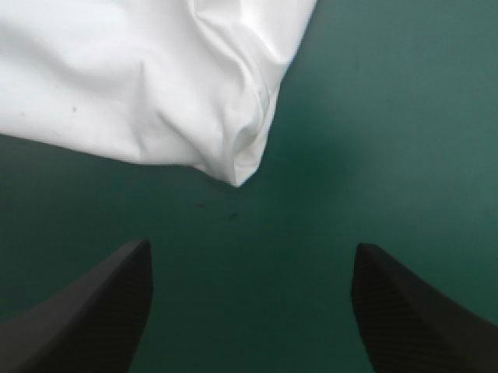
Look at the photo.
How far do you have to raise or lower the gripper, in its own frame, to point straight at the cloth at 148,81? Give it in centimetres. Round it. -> 5 centimetres up
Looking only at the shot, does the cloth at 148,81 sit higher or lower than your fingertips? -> Higher
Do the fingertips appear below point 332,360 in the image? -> Nope
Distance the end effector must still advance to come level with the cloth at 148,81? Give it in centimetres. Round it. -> 9 centimetres
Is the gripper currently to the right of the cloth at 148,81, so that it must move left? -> Yep
